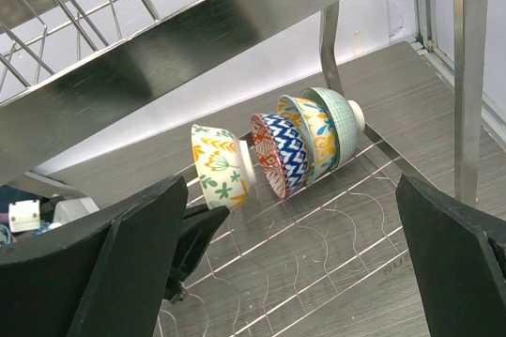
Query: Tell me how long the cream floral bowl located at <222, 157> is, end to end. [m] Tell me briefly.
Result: The overall length of the cream floral bowl located at <222, 157> works out to 0.093 metres.
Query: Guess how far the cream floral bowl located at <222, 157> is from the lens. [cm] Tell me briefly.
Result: The camera is separated from the cream floral bowl located at <222, 157> by 39.3 centimetres.
